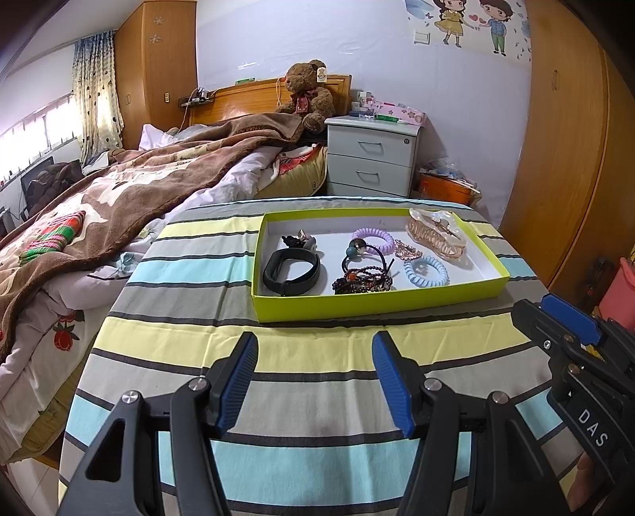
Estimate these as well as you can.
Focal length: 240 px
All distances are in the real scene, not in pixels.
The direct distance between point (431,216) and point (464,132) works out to 121.6cm.
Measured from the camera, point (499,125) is 86.8cm away.
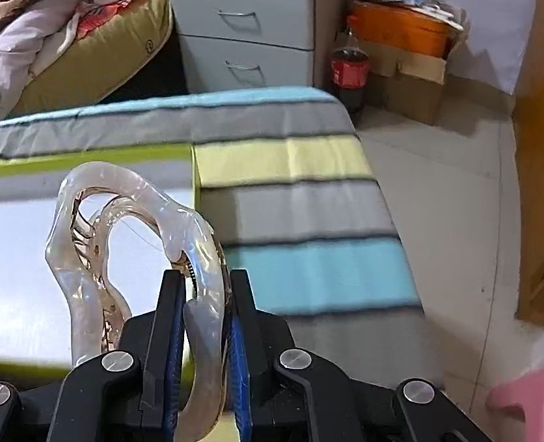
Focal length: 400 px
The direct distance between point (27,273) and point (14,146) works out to 16.1cm.
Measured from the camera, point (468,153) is 106.8cm away.
